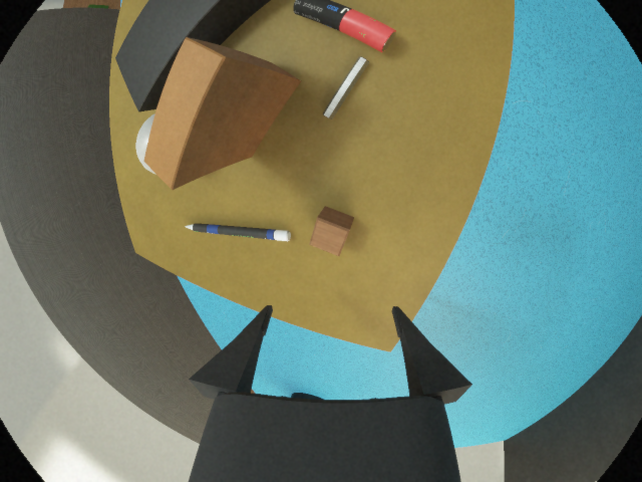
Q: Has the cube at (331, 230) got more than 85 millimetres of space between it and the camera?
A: Yes
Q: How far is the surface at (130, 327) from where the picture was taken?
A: 439 millimetres
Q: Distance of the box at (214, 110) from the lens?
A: 82 millimetres
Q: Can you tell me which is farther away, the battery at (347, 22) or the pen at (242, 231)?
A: The pen
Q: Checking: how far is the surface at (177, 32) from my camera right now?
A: 88 millimetres
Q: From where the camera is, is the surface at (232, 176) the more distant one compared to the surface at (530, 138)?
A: Yes
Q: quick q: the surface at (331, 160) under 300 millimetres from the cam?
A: Yes
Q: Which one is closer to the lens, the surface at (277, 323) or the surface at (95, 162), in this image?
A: The surface at (277, 323)
